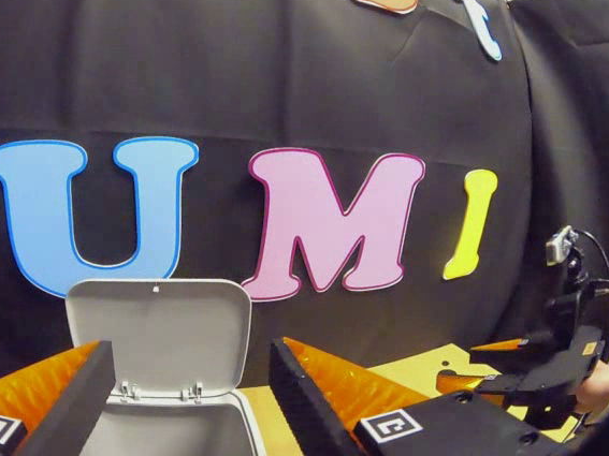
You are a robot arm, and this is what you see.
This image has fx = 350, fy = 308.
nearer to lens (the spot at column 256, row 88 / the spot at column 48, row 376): The spot at column 48, row 376
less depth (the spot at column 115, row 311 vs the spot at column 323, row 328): The spot at column 115, row 311
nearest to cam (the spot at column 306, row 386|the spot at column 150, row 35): The spot at column 306, row 386
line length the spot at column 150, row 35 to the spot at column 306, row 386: 56.1 centimeters
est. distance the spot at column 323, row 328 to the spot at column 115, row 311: 49.7 centimeters
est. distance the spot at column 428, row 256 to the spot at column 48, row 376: 74.9 centimeters
